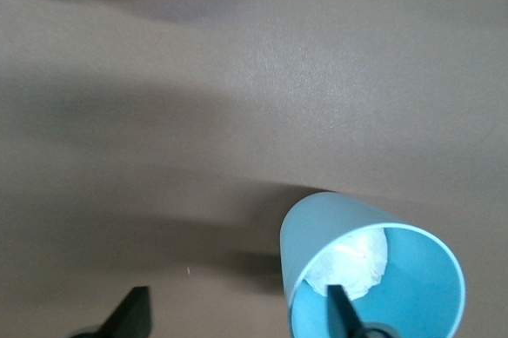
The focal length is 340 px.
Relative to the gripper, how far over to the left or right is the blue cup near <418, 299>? I'd say 3.5 in right.
